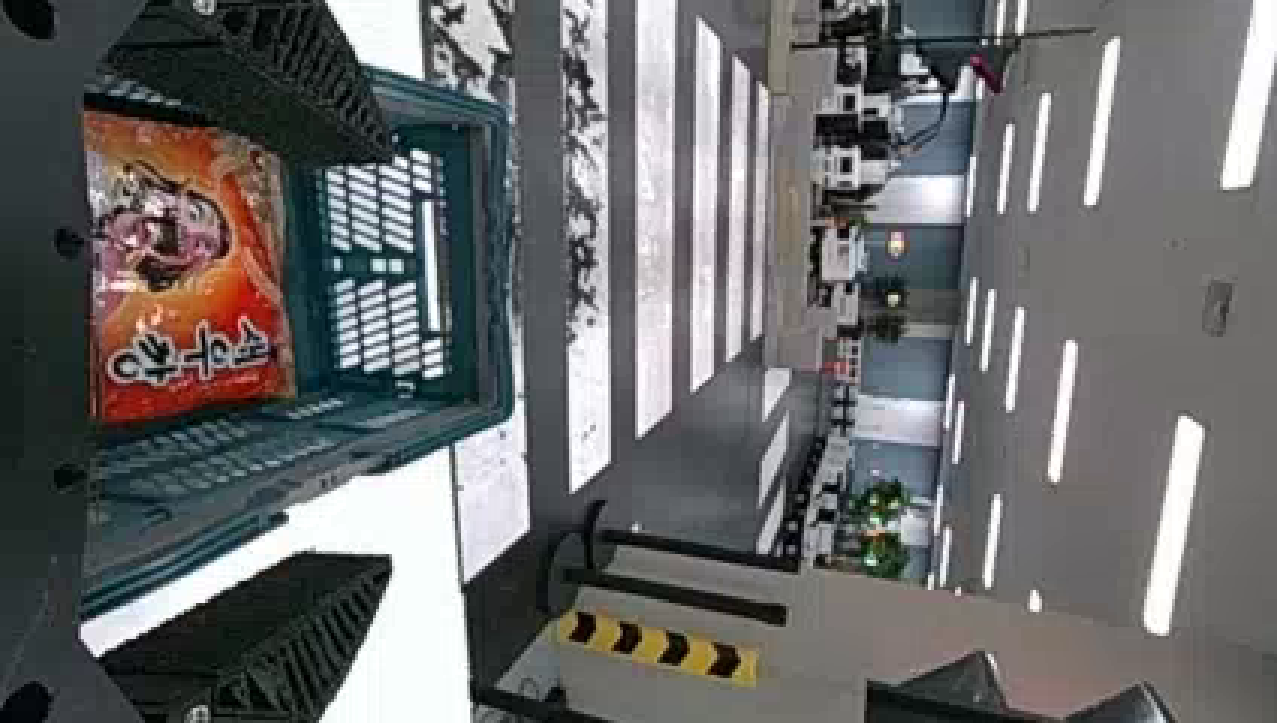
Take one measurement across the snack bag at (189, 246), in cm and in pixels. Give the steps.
True size ≈ 15.2 cm
Endpoints: (186, 128), (194, 408)
Size in the image = √((194 - 186)² + (408 - 128)²) = 280 px
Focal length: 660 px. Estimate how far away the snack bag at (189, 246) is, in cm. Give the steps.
Distance = focal length · true size / size in the image = 660 · 15.2 / 280 = 35.8 cm
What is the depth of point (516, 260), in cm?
211.8
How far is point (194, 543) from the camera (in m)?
0.241
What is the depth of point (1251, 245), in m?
2.986
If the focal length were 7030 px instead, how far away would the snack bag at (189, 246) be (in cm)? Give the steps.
Distance = focal length · true size / size in the image = 7030 · 15.2 / 280 = 381.6 cm
